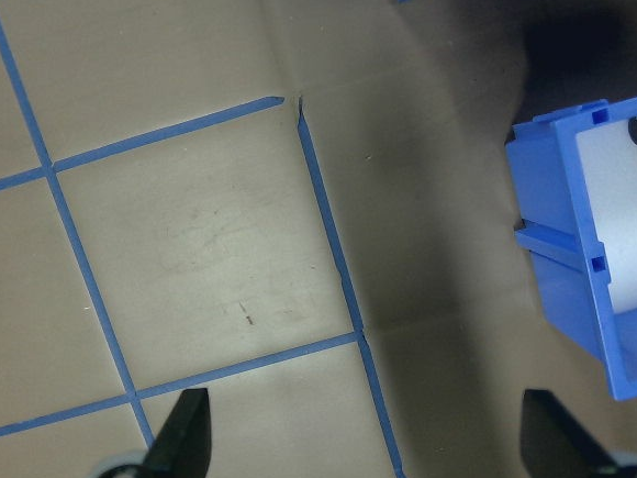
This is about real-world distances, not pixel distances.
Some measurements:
The spot at <60, 322> from the spot at <179, 226>, distance? Use a full sentence. -> The spot at <60, 322> and the spot at <179, 226> sit about 0.158 m from each other.
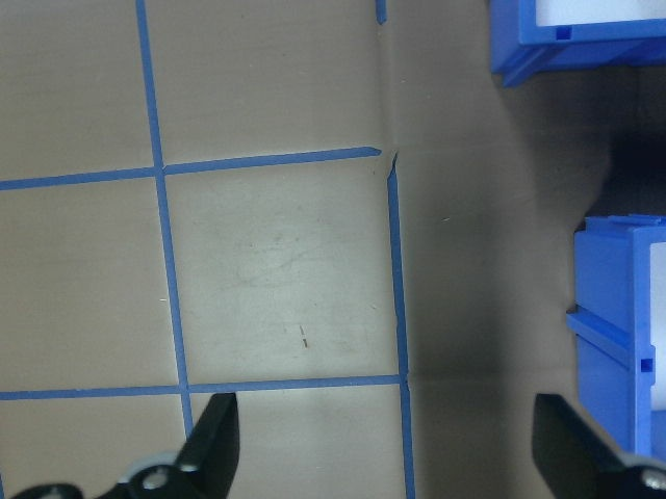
The spot at <425, 122> from the spot at <593, 94>, distance? Use a full sentence. -> The spot at <425, 122> and the spot at <593, 94> sit about 0.161 m from each other.
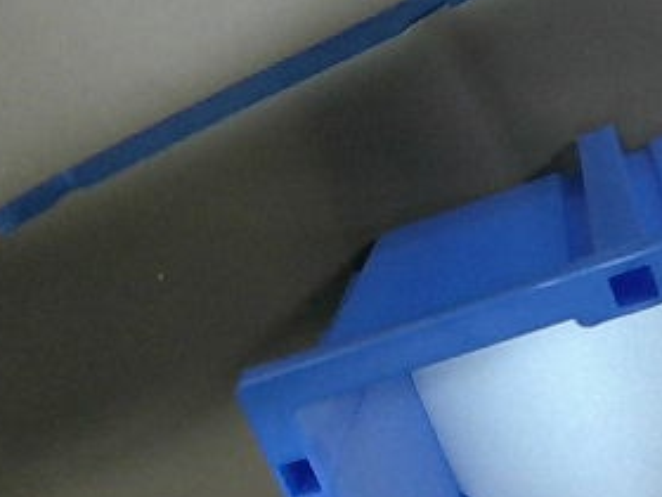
The spot at <65, 368> from the spot at <244, 145>, distance? Use a full sentence. -> The spot at <65, 368> and the spot at <244, 145> sit about 0.119 m from each other.
